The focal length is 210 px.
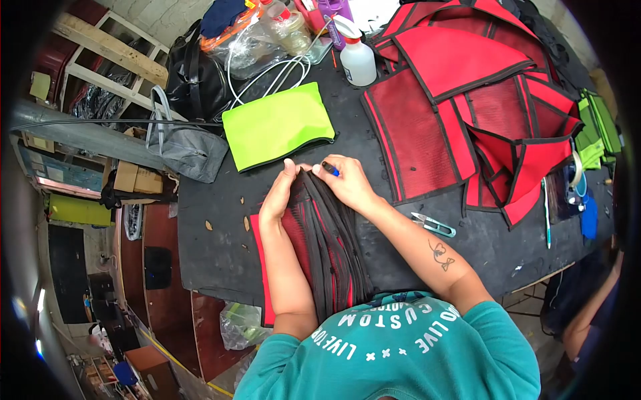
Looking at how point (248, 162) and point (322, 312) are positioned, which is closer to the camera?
point (322, 312)

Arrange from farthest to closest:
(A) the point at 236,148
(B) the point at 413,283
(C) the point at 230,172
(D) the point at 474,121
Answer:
(C) the point at 230,172, (A) the point at 236,148, (B) the point at 413,283, (D) the point at 474,121

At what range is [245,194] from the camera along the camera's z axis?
20.47 inches

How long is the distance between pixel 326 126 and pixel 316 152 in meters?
0.066

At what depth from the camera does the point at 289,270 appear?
34.9cm

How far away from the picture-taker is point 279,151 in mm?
458

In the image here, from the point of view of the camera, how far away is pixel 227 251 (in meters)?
0.521

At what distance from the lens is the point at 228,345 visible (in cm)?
83.8

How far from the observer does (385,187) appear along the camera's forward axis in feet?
1.351

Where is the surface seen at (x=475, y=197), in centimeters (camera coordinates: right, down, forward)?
(33.8, -0.2, 34.0)

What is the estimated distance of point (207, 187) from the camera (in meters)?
0.565

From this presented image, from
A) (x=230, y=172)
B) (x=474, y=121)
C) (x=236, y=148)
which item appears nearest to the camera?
(x=474, y=121)

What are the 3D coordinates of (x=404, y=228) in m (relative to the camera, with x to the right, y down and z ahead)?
(0.134, 0.045, 0.290)

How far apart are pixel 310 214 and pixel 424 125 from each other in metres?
0.287

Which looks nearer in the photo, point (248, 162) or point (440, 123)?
point (440, 123)

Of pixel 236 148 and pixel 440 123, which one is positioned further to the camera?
pixel 236 148

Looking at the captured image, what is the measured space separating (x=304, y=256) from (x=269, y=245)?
0.247 feet

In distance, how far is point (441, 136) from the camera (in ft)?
1.087

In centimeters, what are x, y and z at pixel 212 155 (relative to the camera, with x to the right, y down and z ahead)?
(-28.7, -12.1, 50.7)

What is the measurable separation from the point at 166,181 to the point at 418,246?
1.223 metres

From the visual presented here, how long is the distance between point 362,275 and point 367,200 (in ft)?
0.499

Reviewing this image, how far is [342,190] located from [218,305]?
0.981m

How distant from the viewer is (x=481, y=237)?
32.8cm
